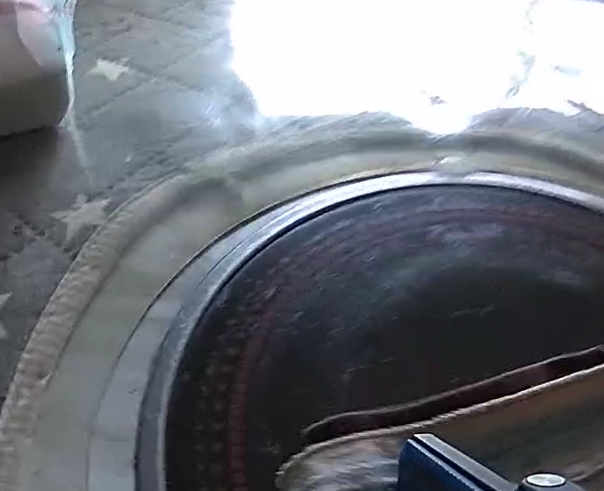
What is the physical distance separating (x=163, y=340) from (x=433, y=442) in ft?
0.34

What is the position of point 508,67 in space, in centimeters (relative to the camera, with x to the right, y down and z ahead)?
(11.6, -9.7, 35.8)

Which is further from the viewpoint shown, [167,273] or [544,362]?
[167,273]

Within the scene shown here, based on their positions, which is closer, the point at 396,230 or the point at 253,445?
the point at 253,445

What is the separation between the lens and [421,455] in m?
0.13

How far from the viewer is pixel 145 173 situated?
264mm

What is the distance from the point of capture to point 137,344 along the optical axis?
0.662 ft

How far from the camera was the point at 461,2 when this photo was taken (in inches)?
16.78

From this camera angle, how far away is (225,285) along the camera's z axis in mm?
225

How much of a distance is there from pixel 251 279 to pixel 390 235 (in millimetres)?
56

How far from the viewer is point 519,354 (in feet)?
0.69

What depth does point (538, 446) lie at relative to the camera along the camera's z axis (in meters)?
0.16

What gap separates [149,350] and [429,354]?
0.09 meters

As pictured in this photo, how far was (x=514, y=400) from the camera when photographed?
15.9cm

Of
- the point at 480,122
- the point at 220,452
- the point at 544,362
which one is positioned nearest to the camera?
the point at 220,452

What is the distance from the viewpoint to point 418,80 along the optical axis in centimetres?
33.6

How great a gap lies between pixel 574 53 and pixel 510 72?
2.57 inches

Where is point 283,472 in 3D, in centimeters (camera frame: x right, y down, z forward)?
(-0.3, 5.5, 16.1)

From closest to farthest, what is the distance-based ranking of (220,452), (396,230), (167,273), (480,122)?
(220,452), (167,273), (396,230), (480,122)

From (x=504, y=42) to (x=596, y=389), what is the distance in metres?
0.27

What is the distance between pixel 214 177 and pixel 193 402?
10.5 centimetres

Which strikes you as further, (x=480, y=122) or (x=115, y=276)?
(x=480, y=122)

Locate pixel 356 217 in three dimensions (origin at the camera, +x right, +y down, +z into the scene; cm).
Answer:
(2.1, -1.0, 25.5)
